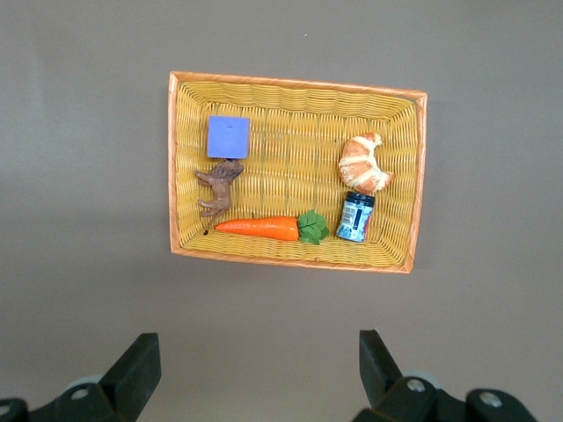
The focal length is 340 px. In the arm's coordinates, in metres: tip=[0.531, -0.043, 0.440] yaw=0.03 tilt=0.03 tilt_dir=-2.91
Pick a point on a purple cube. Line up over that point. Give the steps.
Purple cube: pixel (227, 135)
Where the gripper would land: (283, 218)
Error right in the picture ≈ -0.081 m
Error up in the picture ≈ 0.131 m
Picture right, in the arm's axes = (cos(yaw), sin(yaw)) = (cos(0.03), sin(0.03)) = (1.000, 0.030)
Picture up, in the arm's axes = (-sin(yaw), cos(yaw)) = (-0.030, 1.000)
Move = error right * picture right + error up * picture up = -0.081 * (1.000, 0.030) + 0.131 * (-0.030, 1.000) = (-0.085, 0.129) m
Target = tip + move = (0.531, -0.043) + (-0.085, 0.129) = (0.446, 0.086) m
Length of the move = sqrt((-0.085)^2 + 0.129^2) = 0.154 m
Lined up before moving (within 0.02 m)? 0.154 >= 0.02, so no
